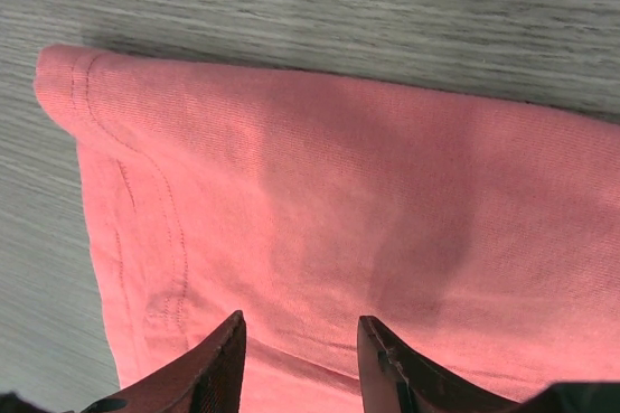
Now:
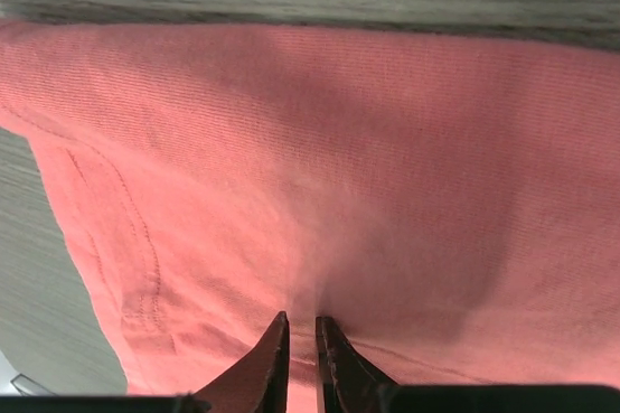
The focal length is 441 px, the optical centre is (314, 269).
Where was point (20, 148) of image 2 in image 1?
[67, 161]
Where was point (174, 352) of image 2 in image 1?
hidden
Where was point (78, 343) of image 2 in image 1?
[73, 354]
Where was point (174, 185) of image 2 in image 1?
[229, 202]
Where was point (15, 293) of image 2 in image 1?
[10, 303]
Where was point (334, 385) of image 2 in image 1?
on the gripper
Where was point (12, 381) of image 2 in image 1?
out of view
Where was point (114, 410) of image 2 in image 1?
on the gripper
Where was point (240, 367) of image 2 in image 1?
on the gripper
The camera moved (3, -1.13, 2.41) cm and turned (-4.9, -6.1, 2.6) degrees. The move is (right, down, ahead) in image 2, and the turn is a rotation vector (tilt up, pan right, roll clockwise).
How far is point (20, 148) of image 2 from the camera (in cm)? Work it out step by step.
Same point in image 1: (67, 161)
Lens distortion: small
Corrected for the turn = (67, 161) rotated by (4.9, 6.1, -2.6) degrees = (115, 137)
Disparity in x = 115 - 20 = 95 px
Pixels from centre = 115 - 314 = -199 px
Depth = (focal length × move right - pixels from centre × move ahead) / disparity = (441 × 3 - (-199) × 2.41) / 95 = (1323 - (-479.59)) / 95 = 1802.59 / 95 = 19.0 cm
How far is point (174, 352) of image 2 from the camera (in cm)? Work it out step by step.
Same point in image 1: hidden, so can't triangulate
Depth ≈ 21.6 cm
